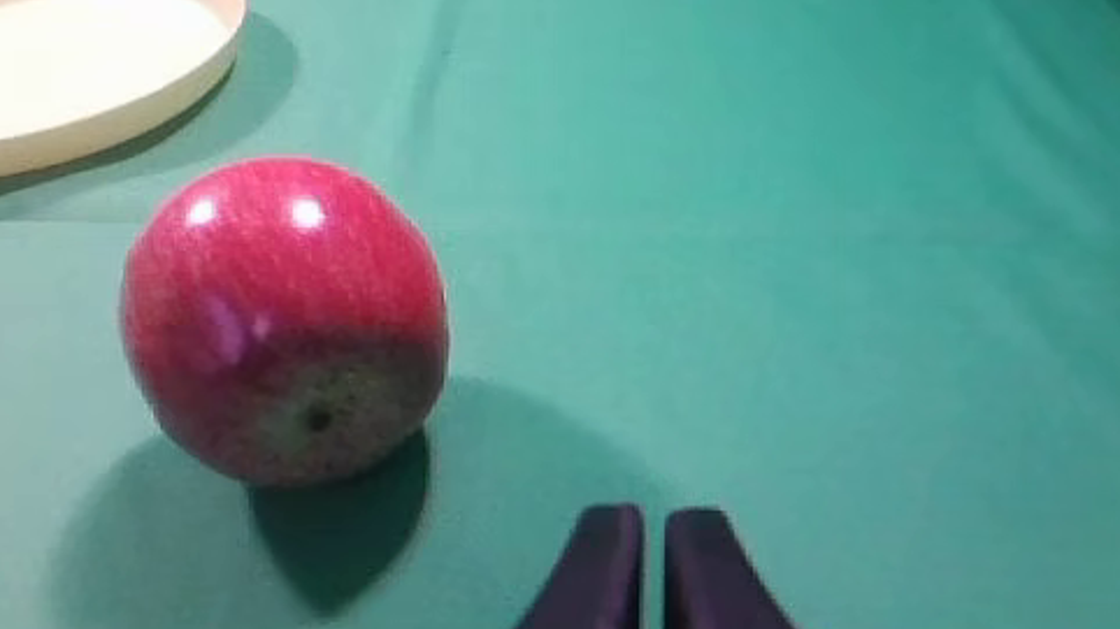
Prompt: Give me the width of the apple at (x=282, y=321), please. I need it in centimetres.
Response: 7.6 centimetres.

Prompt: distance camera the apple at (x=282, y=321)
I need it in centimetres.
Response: 26.0 centimetres.

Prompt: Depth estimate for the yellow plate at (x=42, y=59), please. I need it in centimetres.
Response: 49.9 centimetres.

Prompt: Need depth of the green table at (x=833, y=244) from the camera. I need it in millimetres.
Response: 391 millimetres.

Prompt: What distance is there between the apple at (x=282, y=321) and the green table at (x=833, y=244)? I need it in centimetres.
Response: 19.7 centimetres.

